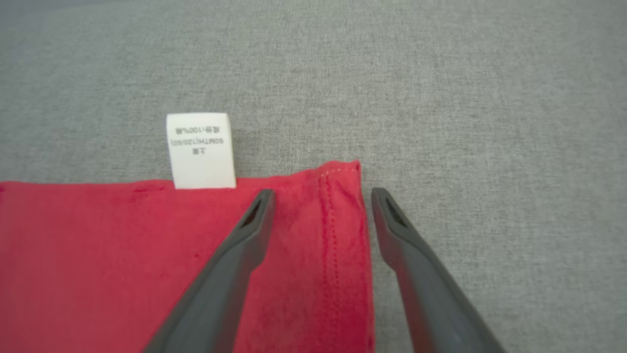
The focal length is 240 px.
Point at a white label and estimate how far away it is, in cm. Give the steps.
Location: (199, 130)
Endpoints: (196, 113), (204, 188)
Apparent size = √((204 - 196)² + (188 - 113)²) = 75 px
Real size ≈ 3.3 cm
Depth = focal length · real size / apparent size = 240 · 3.3 / 75 = 10.6 cm
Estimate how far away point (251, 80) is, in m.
0.132
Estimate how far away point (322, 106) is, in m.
0.126
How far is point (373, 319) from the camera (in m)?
0.095
